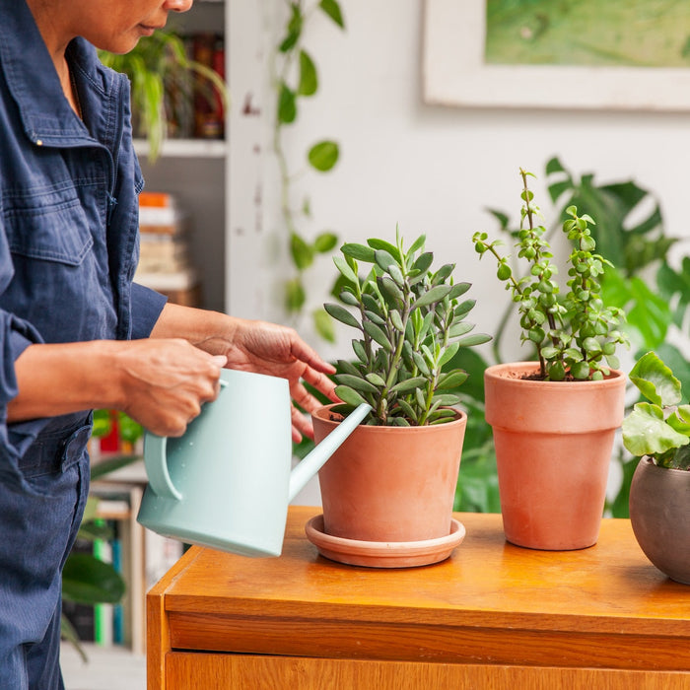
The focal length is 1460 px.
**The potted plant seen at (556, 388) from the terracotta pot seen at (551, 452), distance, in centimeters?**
Somewhere around 7.4 centimeters.

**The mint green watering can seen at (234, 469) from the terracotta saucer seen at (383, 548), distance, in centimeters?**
Somewhere around 21.1 centimeters.

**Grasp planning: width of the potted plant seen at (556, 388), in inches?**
It measures about 6.0 inches.

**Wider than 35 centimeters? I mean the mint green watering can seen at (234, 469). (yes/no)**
no

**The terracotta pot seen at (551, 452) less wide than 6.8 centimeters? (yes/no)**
no

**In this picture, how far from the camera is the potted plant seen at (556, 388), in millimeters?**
The depth is 1595 millimeters.

